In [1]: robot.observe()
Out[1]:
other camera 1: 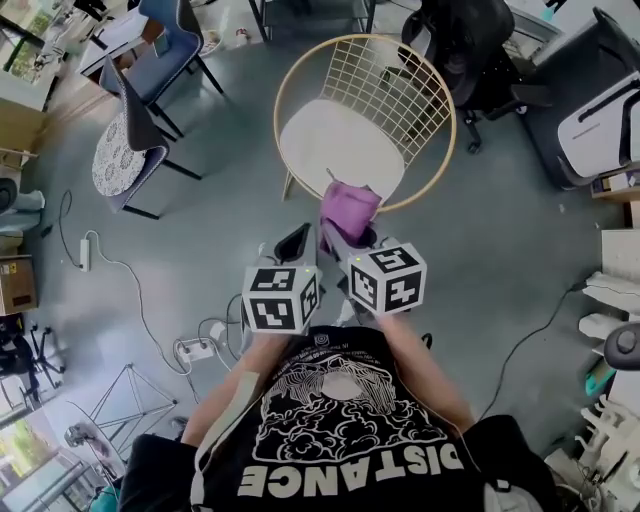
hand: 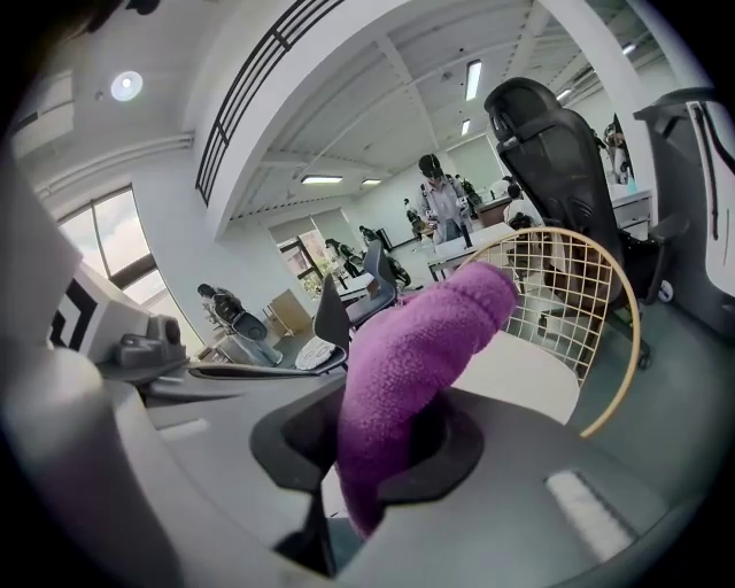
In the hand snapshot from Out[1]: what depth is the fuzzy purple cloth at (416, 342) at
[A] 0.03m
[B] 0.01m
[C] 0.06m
[C] 0.06m
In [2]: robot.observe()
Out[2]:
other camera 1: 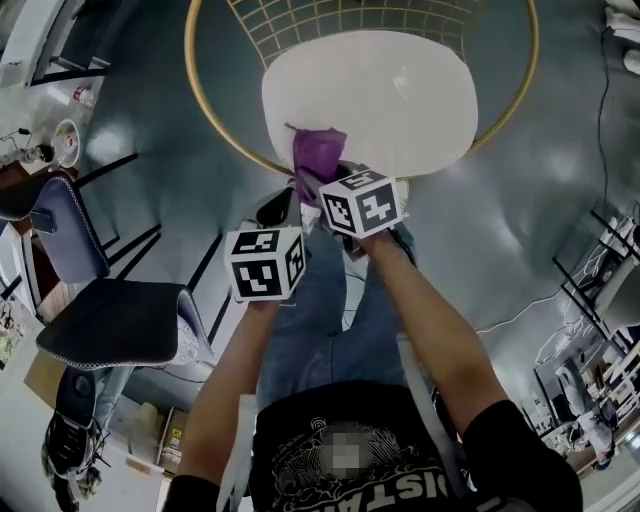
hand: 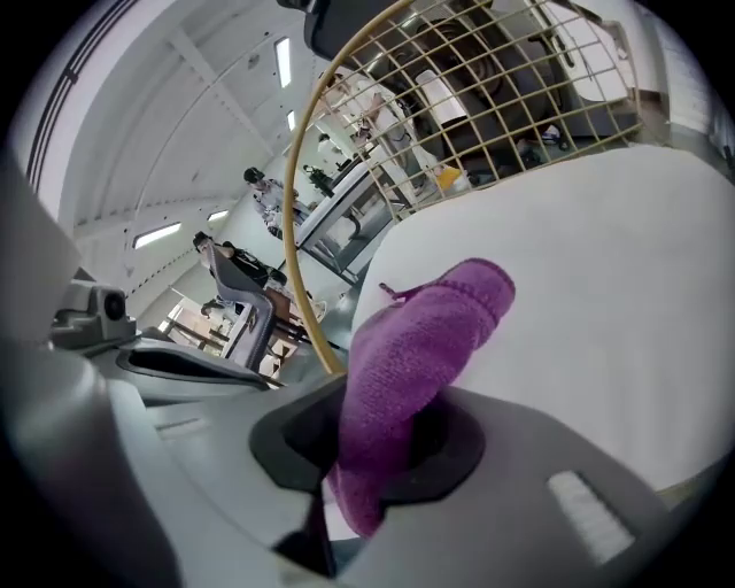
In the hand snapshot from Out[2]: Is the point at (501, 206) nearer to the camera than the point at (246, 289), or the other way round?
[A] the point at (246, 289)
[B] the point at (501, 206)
[B] the point at (501, 206)
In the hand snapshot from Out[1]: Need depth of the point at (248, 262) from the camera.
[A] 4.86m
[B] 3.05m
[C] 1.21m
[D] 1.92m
[B] 3.05m
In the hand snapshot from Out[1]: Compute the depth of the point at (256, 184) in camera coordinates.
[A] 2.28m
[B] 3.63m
[A] 2.28m
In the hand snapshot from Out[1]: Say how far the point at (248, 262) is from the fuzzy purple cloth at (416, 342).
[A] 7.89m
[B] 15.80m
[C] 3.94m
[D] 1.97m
[C] 3.94m
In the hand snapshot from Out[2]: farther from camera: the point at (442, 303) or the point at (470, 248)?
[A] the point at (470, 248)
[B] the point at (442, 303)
[A] the point at (470, 248)
